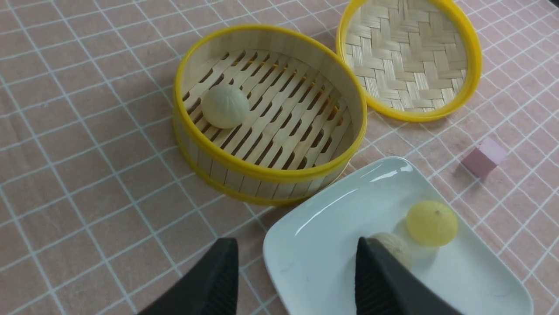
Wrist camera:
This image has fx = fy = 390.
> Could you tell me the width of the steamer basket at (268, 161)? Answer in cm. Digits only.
20.6
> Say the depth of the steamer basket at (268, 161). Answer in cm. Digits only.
41.5
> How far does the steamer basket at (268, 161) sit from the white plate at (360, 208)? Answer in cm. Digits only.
11.9
